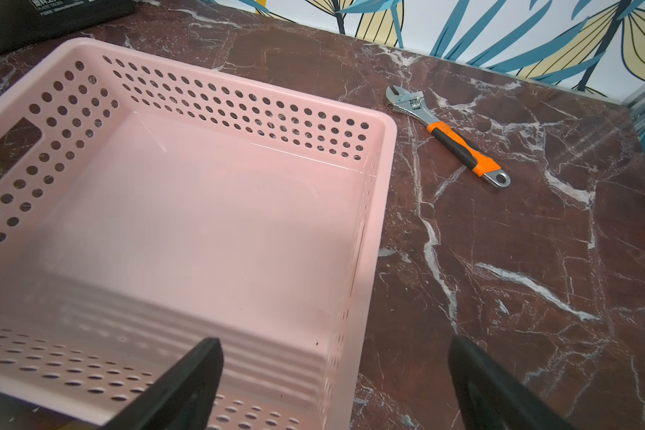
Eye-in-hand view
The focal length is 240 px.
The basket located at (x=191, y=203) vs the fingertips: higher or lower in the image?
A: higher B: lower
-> A
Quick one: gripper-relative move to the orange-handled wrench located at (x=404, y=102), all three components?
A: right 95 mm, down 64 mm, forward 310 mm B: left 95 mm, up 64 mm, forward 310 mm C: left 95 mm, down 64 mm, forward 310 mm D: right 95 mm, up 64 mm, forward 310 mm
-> D
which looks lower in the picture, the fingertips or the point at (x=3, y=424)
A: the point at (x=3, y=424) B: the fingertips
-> A
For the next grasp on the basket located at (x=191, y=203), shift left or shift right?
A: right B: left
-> B
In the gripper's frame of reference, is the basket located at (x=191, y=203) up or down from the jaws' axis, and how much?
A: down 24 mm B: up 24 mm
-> A
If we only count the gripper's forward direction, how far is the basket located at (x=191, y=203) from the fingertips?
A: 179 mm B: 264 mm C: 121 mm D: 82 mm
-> A
